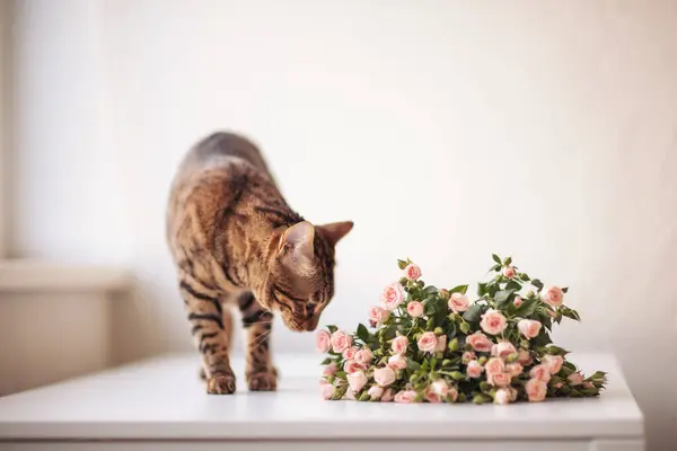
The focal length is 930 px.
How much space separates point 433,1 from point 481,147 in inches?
14.2

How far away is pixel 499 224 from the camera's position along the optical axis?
2141 mm

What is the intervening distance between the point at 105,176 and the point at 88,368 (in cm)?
48

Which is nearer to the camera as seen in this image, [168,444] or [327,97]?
[168,444]

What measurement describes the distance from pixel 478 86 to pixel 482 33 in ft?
0.41

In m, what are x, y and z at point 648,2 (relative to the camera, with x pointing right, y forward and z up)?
(0.70, 2.10, 0.51)

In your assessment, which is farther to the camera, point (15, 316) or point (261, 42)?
point (261, 42)

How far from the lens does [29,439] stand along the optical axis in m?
1.21

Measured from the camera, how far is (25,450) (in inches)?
47.7

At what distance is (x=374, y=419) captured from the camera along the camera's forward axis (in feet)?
3.80

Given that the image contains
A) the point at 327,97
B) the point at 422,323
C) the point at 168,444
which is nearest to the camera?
the point at 168,444

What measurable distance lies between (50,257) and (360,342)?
987mm

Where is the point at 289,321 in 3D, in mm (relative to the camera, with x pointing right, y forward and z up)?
(-75, 1414, -147)

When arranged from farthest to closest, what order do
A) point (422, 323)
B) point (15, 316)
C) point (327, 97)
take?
point (327, 97), point (15, 316), point (422, 323)

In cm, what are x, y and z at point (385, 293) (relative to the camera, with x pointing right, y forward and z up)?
(7, 143, -11)

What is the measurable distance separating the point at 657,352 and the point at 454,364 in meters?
0.92

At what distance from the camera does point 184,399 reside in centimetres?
140

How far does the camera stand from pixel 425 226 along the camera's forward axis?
85.3 inches

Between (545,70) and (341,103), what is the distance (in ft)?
1.58

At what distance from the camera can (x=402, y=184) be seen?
2178mm

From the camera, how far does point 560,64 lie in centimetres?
213

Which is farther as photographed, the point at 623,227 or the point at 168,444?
the point at 623,227

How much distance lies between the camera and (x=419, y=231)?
7.11ft
